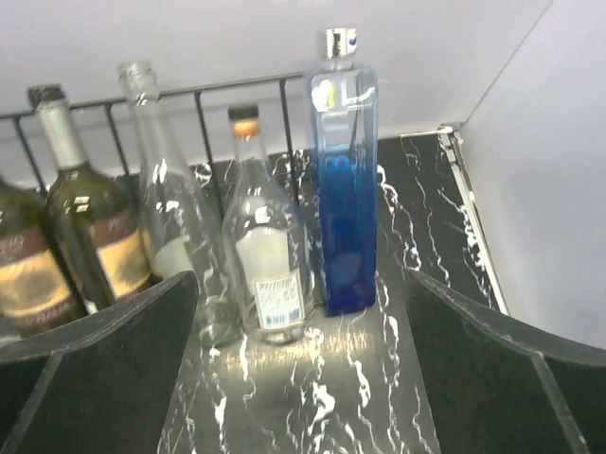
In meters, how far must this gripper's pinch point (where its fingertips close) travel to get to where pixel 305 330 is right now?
0.353

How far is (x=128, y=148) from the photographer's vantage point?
51.5cm

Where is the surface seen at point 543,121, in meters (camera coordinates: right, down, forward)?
(0.279, -0.127, 0.428)

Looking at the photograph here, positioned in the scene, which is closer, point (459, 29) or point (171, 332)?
point (171, 332)

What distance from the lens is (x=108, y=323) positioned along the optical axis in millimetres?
89

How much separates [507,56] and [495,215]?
21.2 cm

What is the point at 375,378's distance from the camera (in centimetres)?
46.7

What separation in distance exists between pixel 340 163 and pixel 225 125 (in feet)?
0.729

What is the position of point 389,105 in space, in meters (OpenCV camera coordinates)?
(0.124, -0.181, 0.534)

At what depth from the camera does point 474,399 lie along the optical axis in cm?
9.1

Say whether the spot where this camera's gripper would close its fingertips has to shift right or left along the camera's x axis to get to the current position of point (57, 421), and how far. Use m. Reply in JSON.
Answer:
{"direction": "left", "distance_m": 0.043}

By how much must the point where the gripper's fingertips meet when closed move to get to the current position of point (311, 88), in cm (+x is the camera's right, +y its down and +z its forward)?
(0.9, -14.5, 17.5)

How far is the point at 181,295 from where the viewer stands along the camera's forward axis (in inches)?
5.21

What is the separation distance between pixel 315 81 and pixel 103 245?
0.836 ft

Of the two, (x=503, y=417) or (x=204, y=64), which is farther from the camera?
(x=204, y=64)

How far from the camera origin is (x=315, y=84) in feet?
1.062

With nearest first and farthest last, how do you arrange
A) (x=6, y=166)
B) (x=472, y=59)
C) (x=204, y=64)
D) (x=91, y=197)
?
(x=91, y=197)
(x=204, y=64)
(x=472, y=59)
(x=6, y=166)

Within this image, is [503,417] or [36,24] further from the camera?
[36,24]

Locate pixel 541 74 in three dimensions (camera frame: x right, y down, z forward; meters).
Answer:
(0.274, -0.181, 0.423)

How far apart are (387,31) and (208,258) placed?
318 millimetres

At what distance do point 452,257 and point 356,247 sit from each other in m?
0.193

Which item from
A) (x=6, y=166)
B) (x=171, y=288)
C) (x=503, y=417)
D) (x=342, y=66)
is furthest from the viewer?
(x=6, y=166)

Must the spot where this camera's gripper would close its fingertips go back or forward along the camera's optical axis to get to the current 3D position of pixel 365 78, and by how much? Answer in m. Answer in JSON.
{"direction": "forward", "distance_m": 0.180}

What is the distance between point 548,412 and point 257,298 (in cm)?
34.6

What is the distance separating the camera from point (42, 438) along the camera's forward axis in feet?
0.214

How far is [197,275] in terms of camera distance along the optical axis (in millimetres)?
383

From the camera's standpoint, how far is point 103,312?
0.320ft
